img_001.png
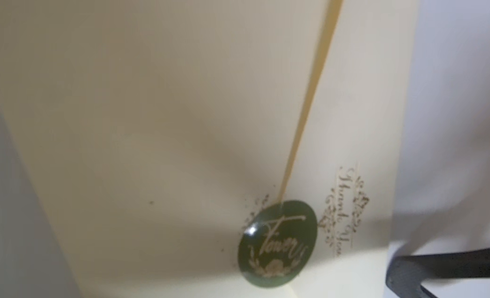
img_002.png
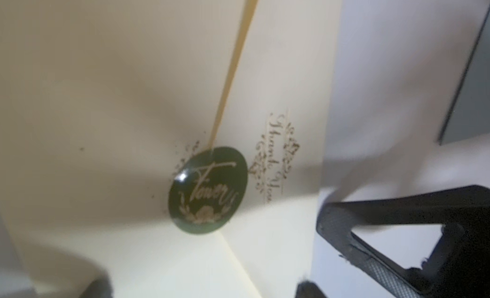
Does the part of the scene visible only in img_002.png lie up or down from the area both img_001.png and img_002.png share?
down
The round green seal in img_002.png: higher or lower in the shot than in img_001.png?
higher
